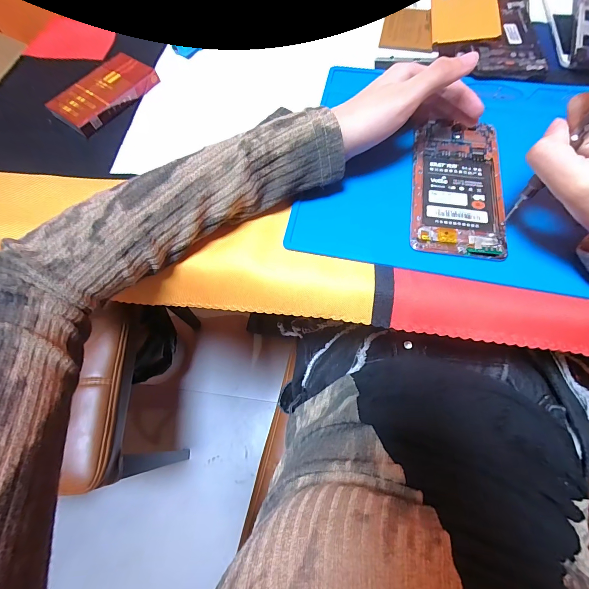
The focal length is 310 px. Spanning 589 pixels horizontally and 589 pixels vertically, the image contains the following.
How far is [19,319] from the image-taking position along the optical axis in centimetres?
18.1

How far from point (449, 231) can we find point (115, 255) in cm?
24.4

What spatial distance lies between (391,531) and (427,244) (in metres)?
0.188

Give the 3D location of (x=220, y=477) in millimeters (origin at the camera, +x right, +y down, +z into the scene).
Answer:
(-207, 513, 862)

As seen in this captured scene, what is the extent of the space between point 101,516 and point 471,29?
111.7 cm

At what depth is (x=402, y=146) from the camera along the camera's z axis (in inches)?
10.99

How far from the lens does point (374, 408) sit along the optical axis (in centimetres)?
27.2

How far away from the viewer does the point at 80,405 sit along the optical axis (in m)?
0.504

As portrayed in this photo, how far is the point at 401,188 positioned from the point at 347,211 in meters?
0.050

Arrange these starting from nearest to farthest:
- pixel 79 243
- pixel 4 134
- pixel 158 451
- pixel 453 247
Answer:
1. pixel 79 243
2. pixel 453 247
3. pixel 4 134
4. pixel 158 451

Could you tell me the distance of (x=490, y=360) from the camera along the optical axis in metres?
0.289

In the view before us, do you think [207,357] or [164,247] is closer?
[164,247]

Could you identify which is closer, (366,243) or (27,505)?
(27,505)

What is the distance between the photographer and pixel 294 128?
0.722ft

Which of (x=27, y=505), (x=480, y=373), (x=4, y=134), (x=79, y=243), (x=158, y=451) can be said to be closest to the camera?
(x=27, y=505)

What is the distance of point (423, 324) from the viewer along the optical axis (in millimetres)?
231

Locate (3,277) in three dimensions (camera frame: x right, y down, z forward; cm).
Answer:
(-17.9, -1.0, 19.0)

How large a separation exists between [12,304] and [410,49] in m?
0.420

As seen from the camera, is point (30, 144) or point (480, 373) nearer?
point (480, 373)

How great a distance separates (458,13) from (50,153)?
49.7 cm

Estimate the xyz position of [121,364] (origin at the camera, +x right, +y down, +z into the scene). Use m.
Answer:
(-0.317, 0.128, 0.564)

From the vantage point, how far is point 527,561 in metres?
0.178

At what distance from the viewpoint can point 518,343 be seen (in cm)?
22.4
